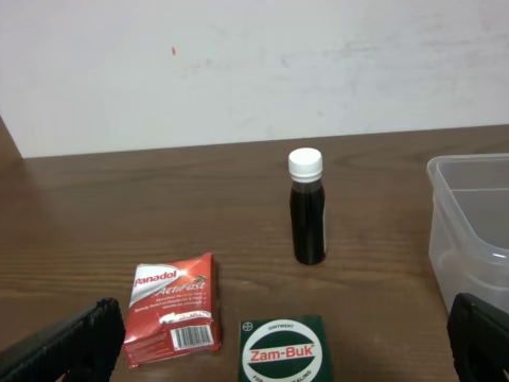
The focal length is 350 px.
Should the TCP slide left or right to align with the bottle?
Right, as far as I can tell.
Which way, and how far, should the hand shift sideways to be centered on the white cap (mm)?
Close to 23 mm right.
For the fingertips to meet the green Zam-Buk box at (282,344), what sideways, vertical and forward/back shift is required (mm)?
Travel 4 mm right, 135 mm down and 103 mm forward.
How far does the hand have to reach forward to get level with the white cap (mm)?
Around 215 mm forward.
